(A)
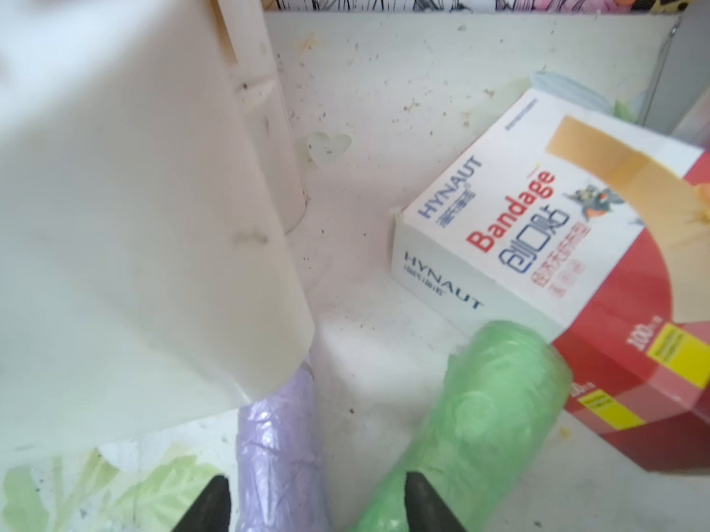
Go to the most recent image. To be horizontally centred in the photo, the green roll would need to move left.
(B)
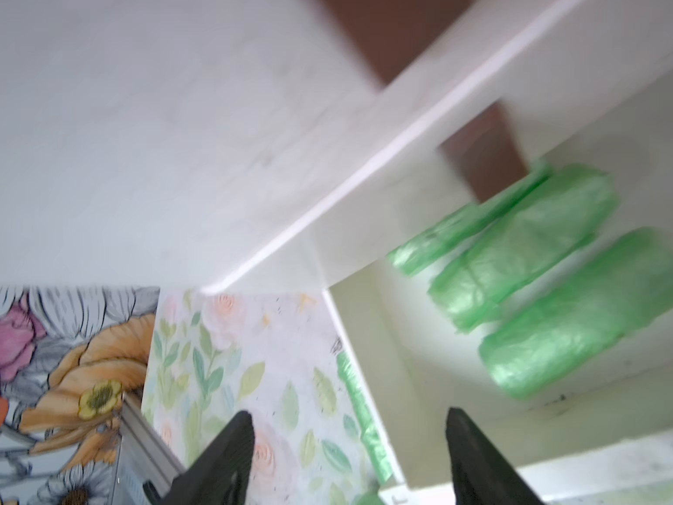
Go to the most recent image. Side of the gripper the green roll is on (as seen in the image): right
